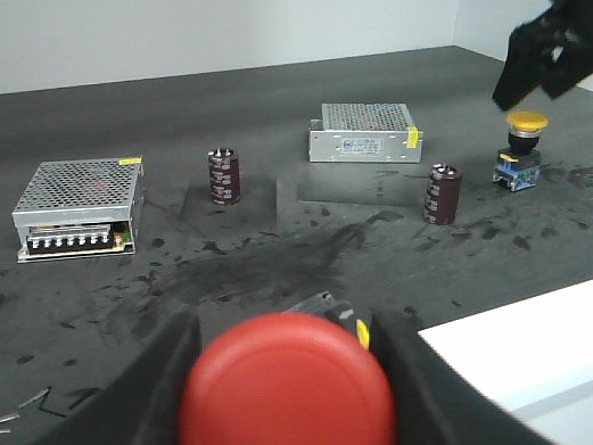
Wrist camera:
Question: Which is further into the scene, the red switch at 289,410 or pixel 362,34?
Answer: Pixel 362,34

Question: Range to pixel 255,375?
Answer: 9.7 centimetres

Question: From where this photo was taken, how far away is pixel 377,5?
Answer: 106.6 centimetres

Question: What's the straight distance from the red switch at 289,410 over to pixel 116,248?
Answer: 42.4 centimetres

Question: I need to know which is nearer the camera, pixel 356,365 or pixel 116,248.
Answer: Pixel 356,365

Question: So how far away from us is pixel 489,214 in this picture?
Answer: 55.8 centimetres

